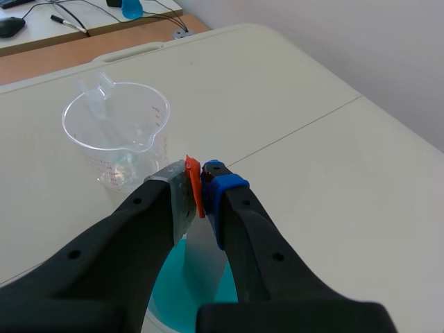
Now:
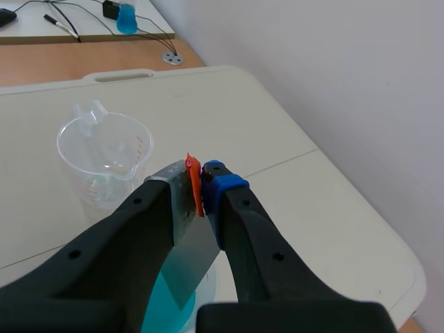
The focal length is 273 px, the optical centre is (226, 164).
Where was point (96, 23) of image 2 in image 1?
[102, 14]
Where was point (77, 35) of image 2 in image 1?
[85, 30]
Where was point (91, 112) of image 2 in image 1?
[98, 87]
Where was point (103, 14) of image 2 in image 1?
[107, 4]
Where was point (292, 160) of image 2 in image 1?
[333, 113]
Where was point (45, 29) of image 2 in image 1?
[54, 30]
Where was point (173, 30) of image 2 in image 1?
[180, 7]
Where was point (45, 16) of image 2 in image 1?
[52, 17]
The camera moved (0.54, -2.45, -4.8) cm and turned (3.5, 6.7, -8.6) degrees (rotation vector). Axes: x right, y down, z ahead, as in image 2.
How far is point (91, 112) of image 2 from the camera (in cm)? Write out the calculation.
Match in image 1: (98, 87)
Lens distortion: small
With the camera's turn undone = (98, 87) rotated by (-3.5, -6.7, 8.6) degrees = (72, 79)
Parallax in y = 79 − 112 = -33 px
Pixels from centre = 79 − 164 = -85 px
Depth = (focal length × move down − pixels from centre × move ahead) ÷ parallax = (273 × (-2.45) − (-85) × (-4.8)) ÷ (-33) = (-668.85 − 408) ÷ (-33) = -1076.85 ÷ (-33) = 32.6 cm
